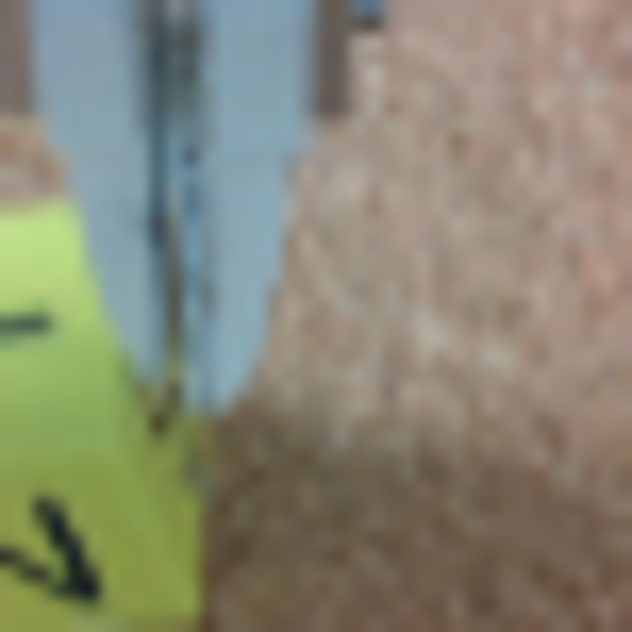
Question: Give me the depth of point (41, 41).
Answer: 8.0 inches.

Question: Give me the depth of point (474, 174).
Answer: 9.0 inches.

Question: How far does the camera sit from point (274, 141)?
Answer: 8.6 inches.

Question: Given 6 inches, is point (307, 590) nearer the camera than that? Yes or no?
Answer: No.

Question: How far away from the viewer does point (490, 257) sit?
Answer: 8.7 inches.

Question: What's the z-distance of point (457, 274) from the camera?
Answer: 8.7 inches.

